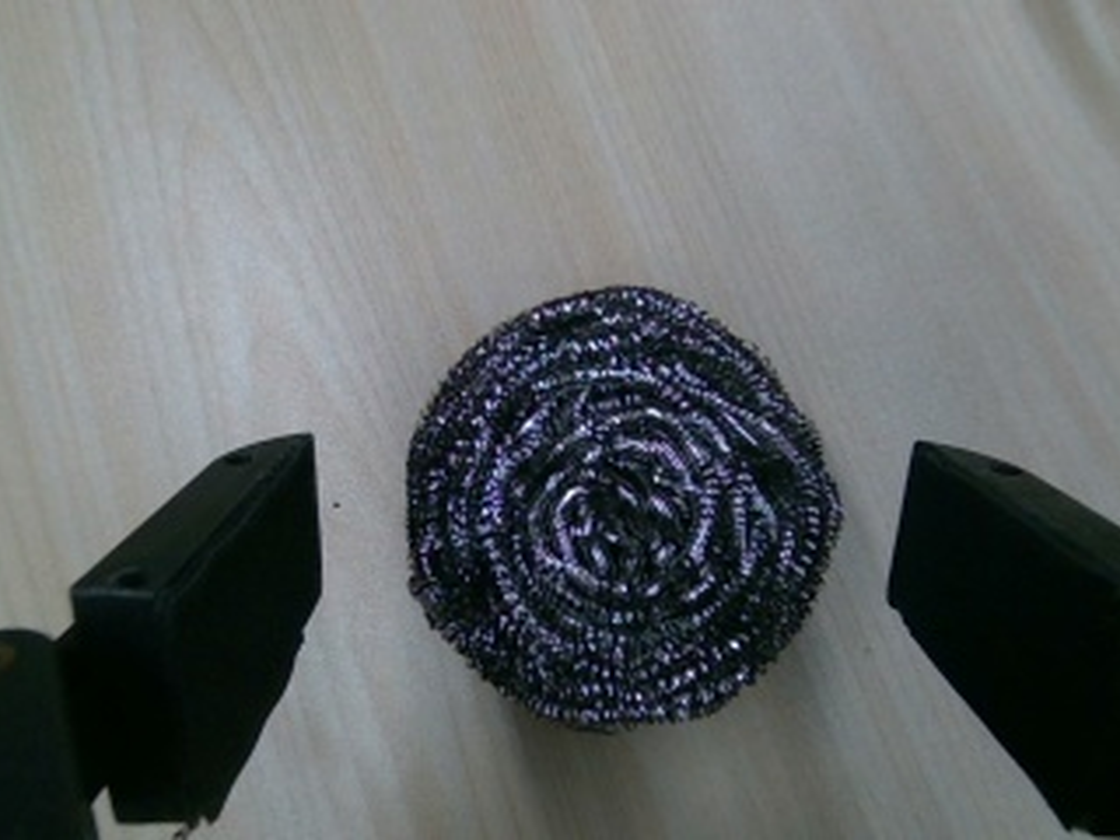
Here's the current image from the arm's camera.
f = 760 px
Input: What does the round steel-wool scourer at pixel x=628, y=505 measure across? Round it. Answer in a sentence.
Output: I'd estimate 6 cm.
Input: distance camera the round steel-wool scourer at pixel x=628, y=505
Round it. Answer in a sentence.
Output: The depth is 10 cm.
